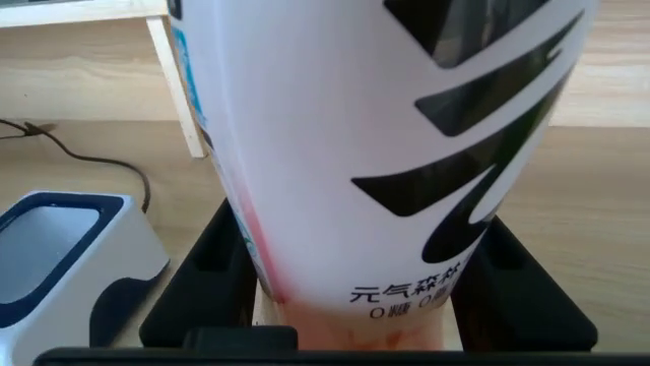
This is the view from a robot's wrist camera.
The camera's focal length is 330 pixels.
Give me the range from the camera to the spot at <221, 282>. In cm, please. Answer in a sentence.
Along the camera's viewing axis, the spot at <221, 282> is 7.9 cm out.
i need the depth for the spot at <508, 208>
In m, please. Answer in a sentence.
The spot at <508, 208> lies at roughly 0.318 m from the camera.
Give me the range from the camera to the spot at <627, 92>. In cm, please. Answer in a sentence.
The distance from the camera to the spot at <627, 92> is 35.6 cm.
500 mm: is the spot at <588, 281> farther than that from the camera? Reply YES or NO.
NO
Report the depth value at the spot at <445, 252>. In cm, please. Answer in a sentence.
The spot at <445, 252> has a depth from the camera of 7.2 cm.
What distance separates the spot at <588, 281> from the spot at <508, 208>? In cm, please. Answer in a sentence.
In the real scene, the spot at <588, 281> and the spot at <508, 208> are separated by 9.0 cm, point to point.
